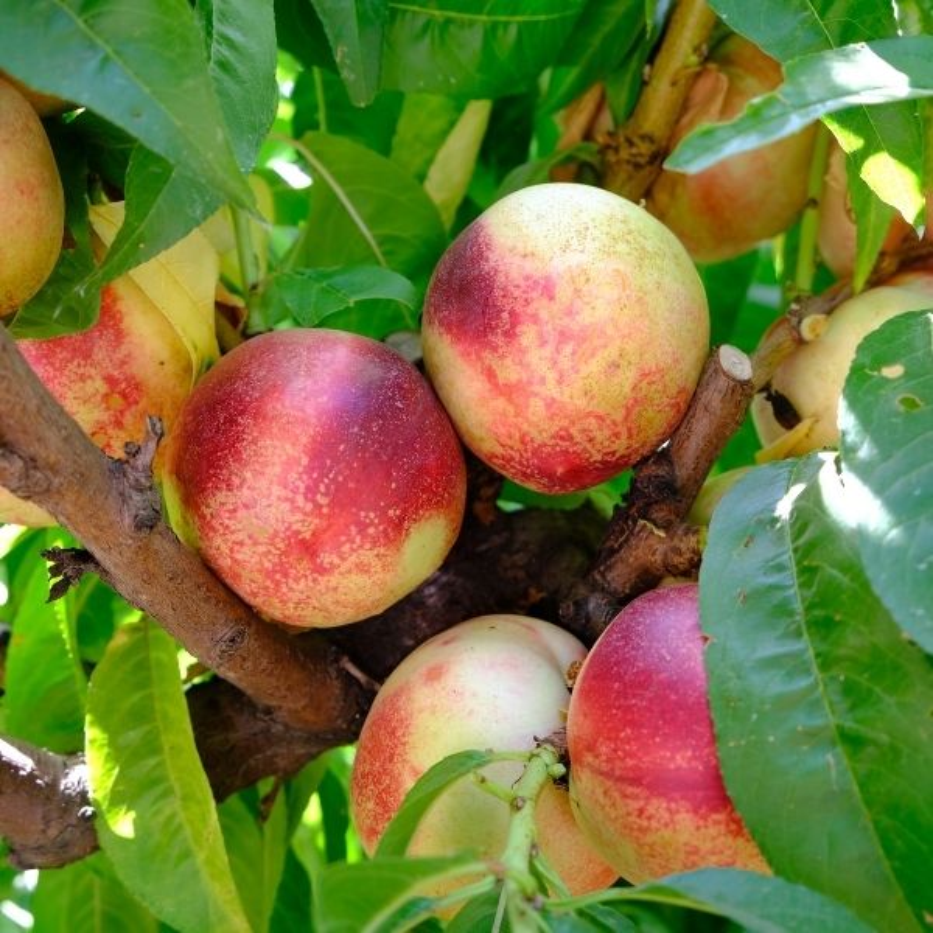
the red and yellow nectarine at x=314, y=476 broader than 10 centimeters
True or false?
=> False.
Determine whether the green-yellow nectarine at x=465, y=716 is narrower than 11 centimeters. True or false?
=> True.
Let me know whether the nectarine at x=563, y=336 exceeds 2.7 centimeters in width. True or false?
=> True.
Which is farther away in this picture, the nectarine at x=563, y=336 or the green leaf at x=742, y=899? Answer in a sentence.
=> The nectarine is the farther one.
